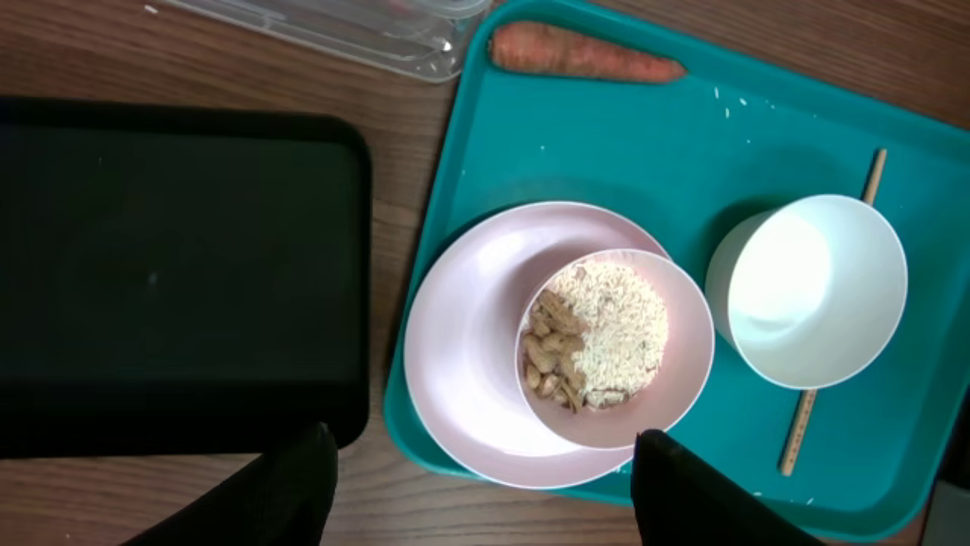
Query: Would pushing the round white cup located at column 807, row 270 toward the gripper mean moving it leftward in the camera's view?
(A) yes
(B) no
Result: A
Query: Gripper's trailing side when heading for the round white cup, camera view: right or left?
(A) right
(B) left
Result: B
